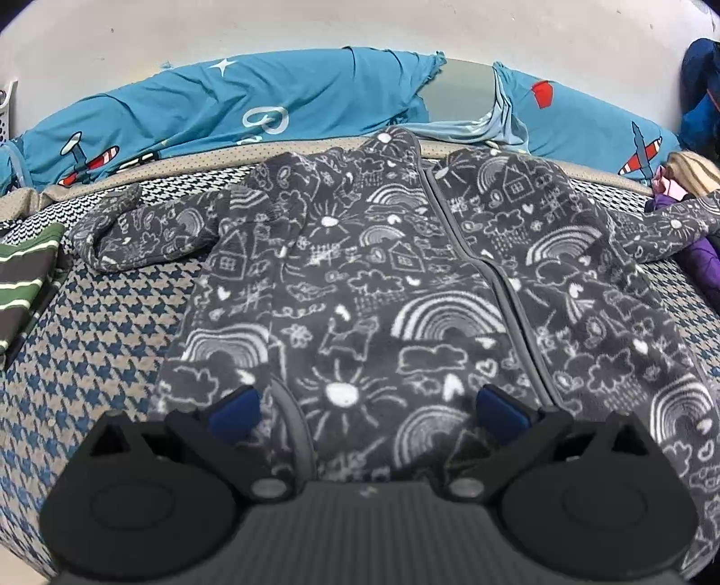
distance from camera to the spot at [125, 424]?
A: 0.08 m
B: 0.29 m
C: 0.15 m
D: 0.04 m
A
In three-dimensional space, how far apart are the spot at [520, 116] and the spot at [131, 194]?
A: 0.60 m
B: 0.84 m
A
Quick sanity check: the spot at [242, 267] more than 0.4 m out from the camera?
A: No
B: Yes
A
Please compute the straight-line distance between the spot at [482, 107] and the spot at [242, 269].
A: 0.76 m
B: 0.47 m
B
